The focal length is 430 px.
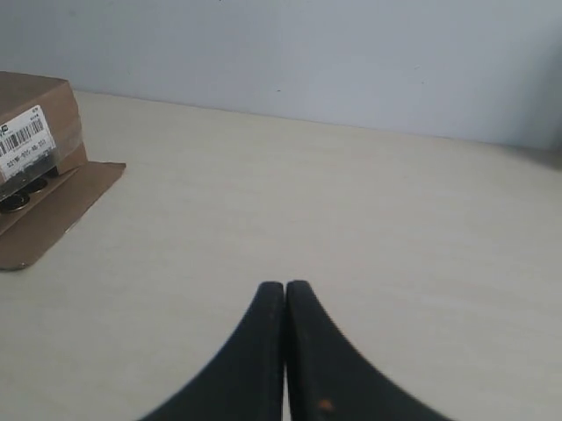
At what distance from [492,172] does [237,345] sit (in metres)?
0.575

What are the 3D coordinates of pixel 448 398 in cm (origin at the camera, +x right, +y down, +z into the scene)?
(11.5, 13.9, 29.7)

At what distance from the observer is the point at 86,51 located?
691mm

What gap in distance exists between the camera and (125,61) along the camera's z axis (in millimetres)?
688

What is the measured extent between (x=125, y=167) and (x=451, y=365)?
404 millimetres

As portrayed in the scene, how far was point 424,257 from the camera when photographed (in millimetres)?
421

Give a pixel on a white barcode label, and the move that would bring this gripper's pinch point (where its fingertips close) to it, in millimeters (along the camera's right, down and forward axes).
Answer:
(24, 143), offset (-242, -81, 291)

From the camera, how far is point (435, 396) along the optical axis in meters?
0.297

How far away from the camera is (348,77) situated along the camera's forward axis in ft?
2.072

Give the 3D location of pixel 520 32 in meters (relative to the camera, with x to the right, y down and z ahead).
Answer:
(0.309, -0.206, 0.560)

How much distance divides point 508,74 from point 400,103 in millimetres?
143

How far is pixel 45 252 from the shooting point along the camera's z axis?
15.47 inches

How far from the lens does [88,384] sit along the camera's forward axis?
29.0 centimetres

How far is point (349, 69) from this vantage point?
0.625 m

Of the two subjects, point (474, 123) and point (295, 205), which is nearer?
point (295, 205)

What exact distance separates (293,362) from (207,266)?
1.011ft

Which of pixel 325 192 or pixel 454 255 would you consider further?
pixel 325 192

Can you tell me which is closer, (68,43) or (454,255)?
(454,255)
